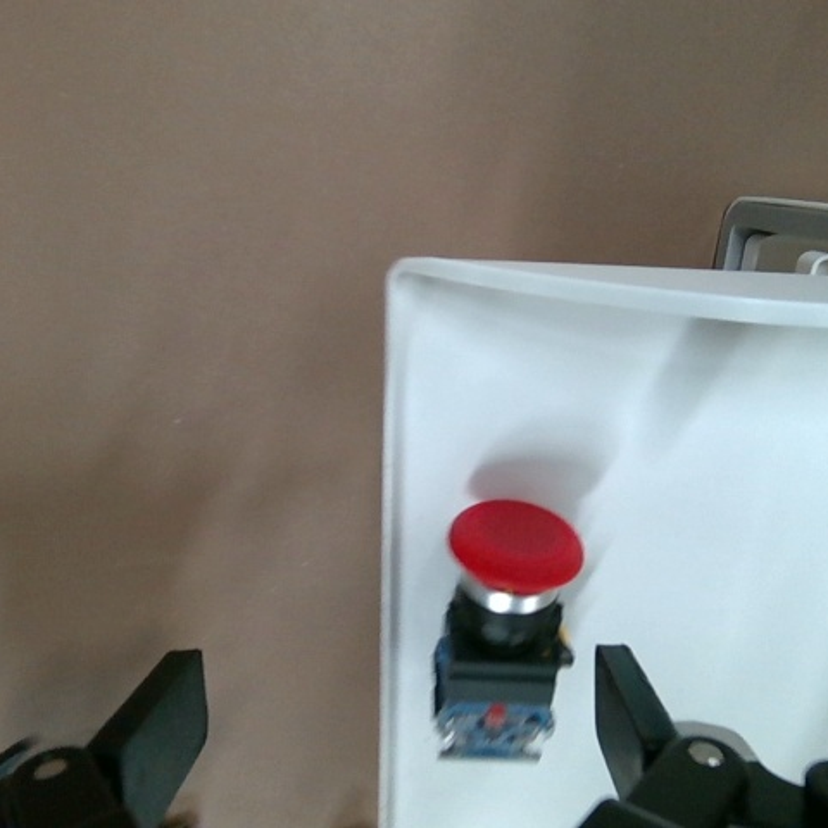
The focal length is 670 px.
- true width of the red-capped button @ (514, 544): 3.6 centimetres
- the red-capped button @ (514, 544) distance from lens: 17.9 centimetres
